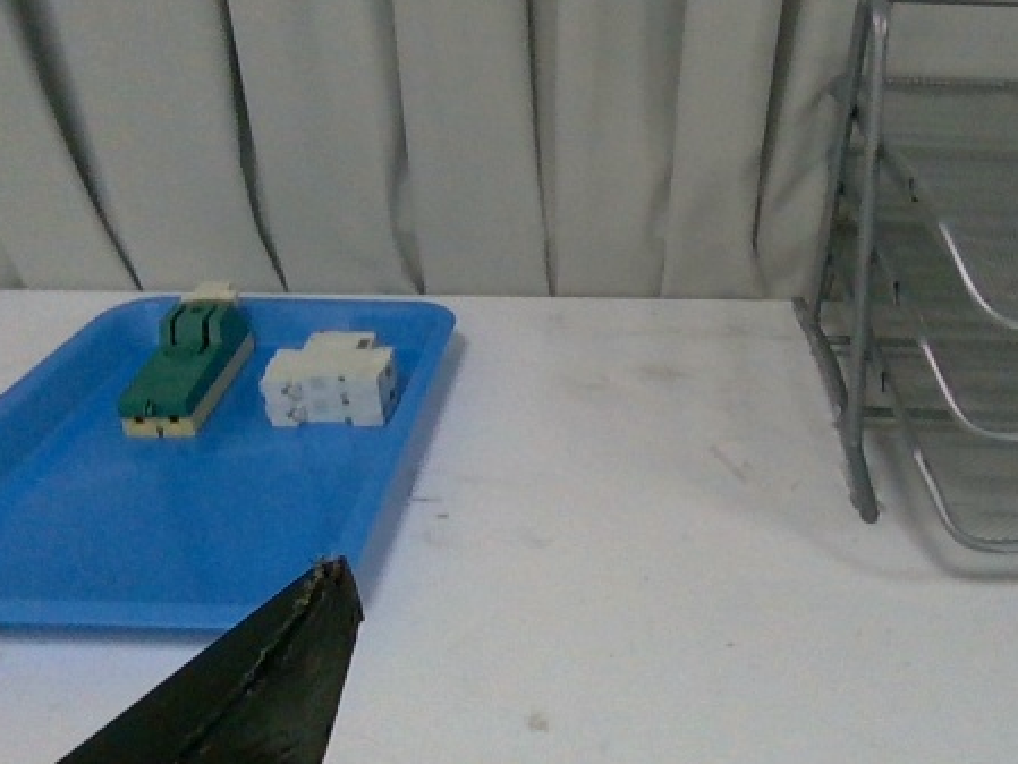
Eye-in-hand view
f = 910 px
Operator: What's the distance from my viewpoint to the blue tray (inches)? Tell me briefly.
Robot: Its depth is about 20.8 inches.
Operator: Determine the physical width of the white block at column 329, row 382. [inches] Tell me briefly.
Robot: 3.3 inches or so.
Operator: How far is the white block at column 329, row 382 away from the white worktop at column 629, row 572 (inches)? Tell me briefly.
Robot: Roughly 9.4 inches.
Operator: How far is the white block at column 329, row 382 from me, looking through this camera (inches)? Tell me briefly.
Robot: Close to 23.0 inches.
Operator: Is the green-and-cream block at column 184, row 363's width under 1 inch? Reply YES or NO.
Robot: NO.
